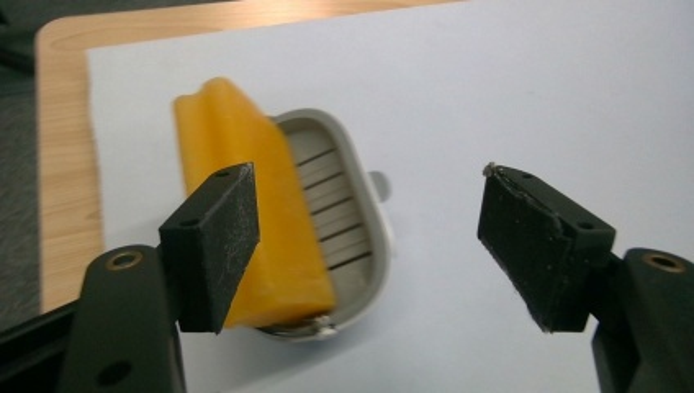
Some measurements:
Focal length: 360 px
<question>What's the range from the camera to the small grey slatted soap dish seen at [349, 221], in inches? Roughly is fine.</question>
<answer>8 in.</answer>
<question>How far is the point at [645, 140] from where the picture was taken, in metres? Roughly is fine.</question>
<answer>0.32 m.</answer>
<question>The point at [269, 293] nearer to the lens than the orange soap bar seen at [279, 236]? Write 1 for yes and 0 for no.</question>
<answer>1</answer>
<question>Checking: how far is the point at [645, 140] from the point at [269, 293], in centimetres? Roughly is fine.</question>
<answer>36 cm.</answer>
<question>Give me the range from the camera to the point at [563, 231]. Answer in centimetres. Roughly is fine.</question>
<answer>8 cm.</answer>
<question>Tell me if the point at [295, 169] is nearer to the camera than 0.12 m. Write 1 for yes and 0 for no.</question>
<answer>0</answer>
